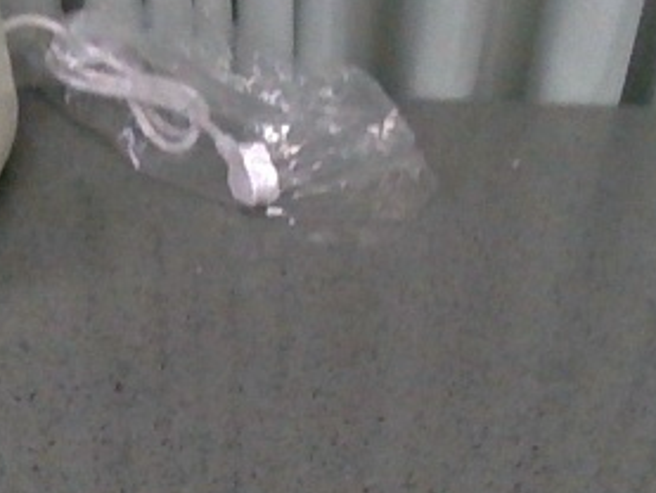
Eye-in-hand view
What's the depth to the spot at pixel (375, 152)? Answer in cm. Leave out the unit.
51.2

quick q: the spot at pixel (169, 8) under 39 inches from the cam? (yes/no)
yes

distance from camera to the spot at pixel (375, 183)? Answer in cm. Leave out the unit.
51.0

